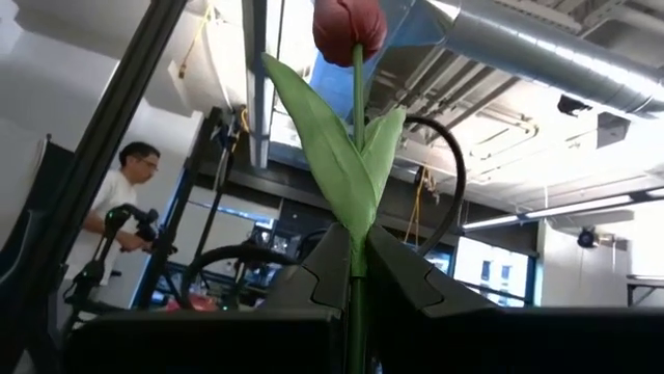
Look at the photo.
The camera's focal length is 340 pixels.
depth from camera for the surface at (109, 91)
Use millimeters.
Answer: It's 485 mm away.
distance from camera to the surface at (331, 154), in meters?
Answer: Close to 0.112 m.
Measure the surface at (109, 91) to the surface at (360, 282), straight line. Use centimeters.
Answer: approx 53.4 cm
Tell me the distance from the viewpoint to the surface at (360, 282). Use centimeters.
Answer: I'd say 9.6 cm.
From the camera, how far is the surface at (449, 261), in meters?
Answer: Estimated at 4.872 m.
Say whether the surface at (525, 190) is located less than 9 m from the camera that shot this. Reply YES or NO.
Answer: YES.
